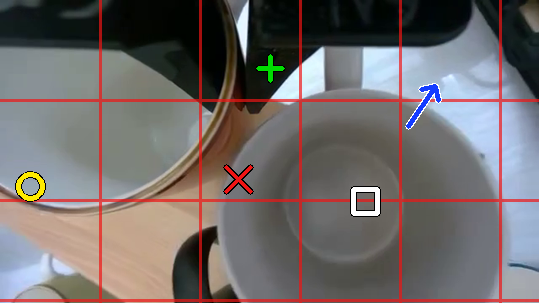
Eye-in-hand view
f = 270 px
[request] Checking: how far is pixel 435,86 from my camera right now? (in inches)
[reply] 12.2
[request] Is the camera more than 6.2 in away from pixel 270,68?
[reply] No
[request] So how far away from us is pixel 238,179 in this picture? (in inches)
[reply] 4.3
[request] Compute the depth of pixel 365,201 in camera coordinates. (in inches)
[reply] 7.2
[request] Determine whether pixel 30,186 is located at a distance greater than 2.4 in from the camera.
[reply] Yes
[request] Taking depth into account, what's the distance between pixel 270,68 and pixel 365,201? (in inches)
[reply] 5.6
